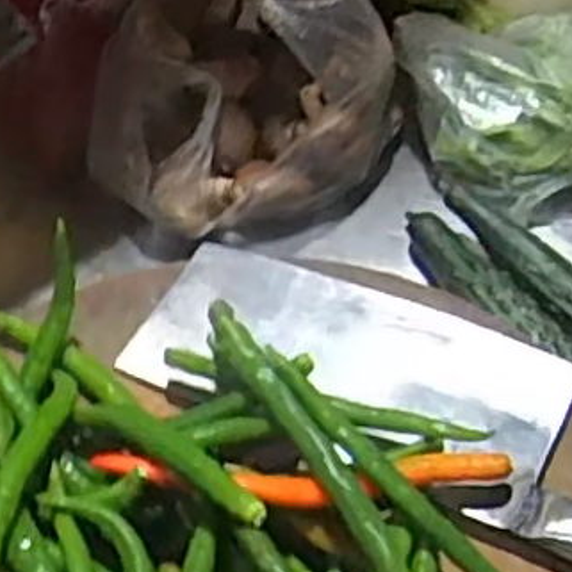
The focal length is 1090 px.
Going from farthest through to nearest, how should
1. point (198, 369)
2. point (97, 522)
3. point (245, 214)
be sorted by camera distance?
point (245, 214) → point (198, 369) → point (97, 522)

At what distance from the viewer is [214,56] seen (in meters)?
0.79

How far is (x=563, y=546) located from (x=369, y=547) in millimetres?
96

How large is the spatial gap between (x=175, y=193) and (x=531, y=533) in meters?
0.34

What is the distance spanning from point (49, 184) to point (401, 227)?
0.29m

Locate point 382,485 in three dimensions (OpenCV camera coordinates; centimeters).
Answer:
(4.5, 9.3, 50.4)

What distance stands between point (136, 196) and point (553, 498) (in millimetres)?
355

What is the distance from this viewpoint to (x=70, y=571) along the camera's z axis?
0.48 metres

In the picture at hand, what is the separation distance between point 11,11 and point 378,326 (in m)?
0.36

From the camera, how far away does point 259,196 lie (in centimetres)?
74.1

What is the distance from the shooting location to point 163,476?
1.625 feet

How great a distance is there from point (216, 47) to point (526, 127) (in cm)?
22.8

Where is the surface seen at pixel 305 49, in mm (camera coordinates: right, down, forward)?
(13, -153, 711)

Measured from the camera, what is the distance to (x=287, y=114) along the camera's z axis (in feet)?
2.59

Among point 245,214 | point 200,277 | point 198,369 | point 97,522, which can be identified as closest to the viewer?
point 97,522

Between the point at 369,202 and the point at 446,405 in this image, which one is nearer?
the point at 446,405

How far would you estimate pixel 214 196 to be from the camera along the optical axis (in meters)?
0.72

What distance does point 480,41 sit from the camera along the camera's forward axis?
75.4 centimetres

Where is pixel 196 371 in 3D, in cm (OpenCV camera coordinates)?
(-4.6, 4.5, 57.0)

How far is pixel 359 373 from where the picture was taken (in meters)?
0.61

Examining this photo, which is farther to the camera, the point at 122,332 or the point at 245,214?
the point at 245,214

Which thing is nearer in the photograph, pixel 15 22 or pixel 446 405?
pixel 446 405

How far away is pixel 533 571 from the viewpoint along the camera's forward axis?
0.51m
